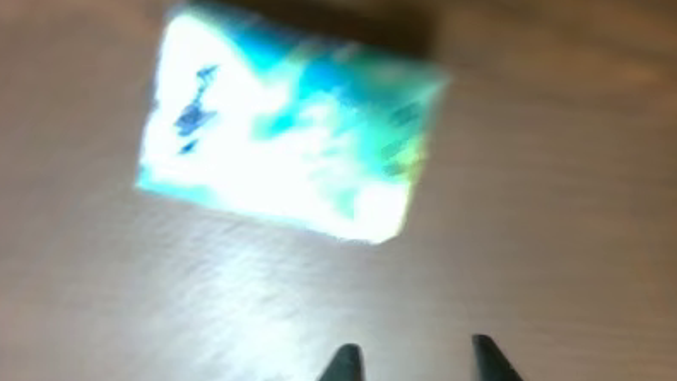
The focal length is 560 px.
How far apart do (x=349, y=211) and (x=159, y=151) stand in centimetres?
5.6

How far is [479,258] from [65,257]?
0.466 ft

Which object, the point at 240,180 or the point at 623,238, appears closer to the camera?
the point at 240,180

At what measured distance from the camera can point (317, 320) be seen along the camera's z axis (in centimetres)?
20.4

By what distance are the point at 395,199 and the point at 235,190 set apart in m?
0.046

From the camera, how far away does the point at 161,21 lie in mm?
177

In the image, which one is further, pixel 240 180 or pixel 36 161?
pixel 36 161

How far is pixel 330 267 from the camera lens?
0.198 metres

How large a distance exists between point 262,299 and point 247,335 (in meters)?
0.015

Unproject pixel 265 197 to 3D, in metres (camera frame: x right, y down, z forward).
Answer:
(-0.020, 0.002, 0.164)

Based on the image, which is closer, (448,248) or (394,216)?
(394,216)

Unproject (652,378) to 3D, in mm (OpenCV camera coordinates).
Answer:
(127, 76, 211)

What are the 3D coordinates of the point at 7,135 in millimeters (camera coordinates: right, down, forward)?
(-103, -17, 186)

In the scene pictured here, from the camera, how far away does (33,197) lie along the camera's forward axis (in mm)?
192

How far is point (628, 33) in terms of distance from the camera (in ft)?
0.578

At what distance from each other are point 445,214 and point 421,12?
0.069 metres

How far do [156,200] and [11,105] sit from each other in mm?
52

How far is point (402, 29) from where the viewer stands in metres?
0.177

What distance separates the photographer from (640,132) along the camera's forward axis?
7.28 inches

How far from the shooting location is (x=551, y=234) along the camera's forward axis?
0.195 m

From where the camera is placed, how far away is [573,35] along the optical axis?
0.580ft
